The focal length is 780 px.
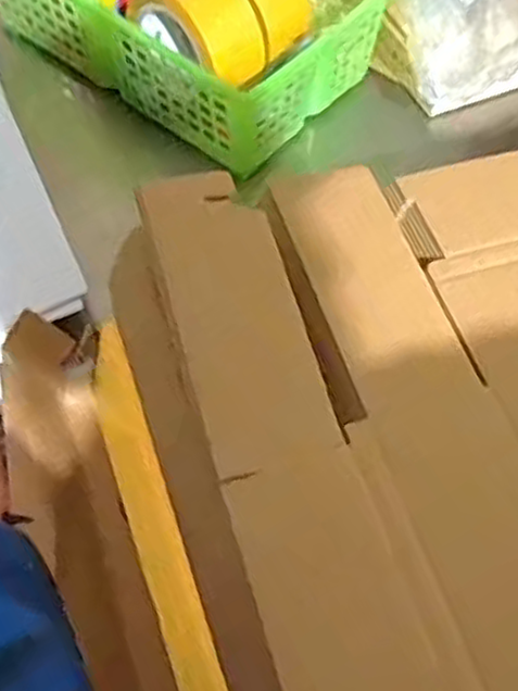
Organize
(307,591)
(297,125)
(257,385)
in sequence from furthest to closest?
(297,125) > (257,385) > (307,591)

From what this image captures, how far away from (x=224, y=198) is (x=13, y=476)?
21.3 centimetres

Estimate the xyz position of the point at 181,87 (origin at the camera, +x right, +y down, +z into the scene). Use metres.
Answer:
(-0.061, -0.204, 0.623)

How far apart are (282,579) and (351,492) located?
2.29 inches

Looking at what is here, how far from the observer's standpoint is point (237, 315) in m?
0.454

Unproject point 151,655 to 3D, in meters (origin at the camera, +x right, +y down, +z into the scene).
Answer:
(-0.063, 0.183, 0.460)

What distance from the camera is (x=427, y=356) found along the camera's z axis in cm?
45.8

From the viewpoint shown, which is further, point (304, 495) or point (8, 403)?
point (8, 403)

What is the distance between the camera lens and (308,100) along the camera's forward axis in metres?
0.661

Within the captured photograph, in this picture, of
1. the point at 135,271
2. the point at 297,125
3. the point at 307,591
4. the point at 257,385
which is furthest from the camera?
the point at 297,125

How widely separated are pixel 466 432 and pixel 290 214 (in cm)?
18.3

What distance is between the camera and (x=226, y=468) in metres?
0.408

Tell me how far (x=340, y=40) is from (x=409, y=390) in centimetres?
34.9

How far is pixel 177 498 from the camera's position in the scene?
45.3 cm

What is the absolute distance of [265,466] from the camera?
1.341 feet

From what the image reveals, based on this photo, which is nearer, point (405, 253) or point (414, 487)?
point (414, 487)

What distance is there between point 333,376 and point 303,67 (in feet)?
0.985

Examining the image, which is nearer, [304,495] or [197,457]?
[304,495]

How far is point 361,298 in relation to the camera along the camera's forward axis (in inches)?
18.99

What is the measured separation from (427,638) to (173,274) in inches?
9.59

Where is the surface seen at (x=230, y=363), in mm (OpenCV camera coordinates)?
(-16, 10, 439)

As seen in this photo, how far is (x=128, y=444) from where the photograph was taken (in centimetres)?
49.0

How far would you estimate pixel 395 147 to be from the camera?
707 millimetres
